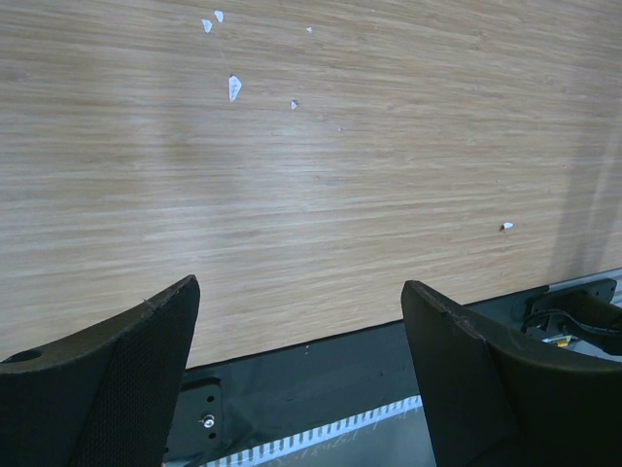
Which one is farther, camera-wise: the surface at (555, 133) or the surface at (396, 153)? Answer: the surface at (555, 133)
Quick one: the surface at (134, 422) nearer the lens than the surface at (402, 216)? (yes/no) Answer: yes
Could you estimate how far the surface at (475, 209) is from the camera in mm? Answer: 412 mm
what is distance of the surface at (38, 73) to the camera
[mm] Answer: 218 mm
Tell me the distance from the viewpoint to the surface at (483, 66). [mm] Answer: 357 mm
